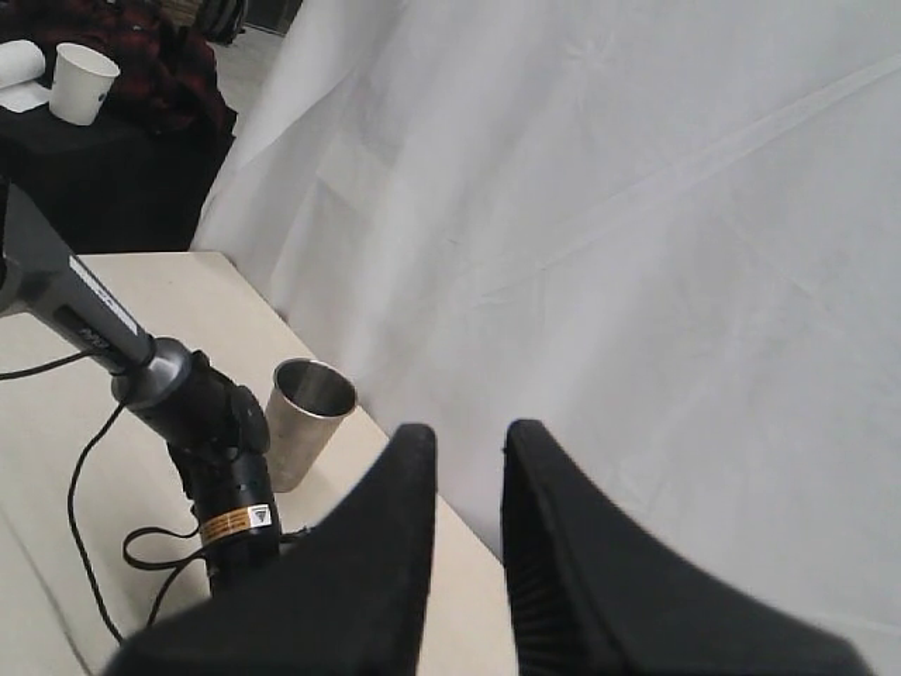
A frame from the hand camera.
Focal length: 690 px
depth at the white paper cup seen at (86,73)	90.4 cm
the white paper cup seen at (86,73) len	10.1 cm
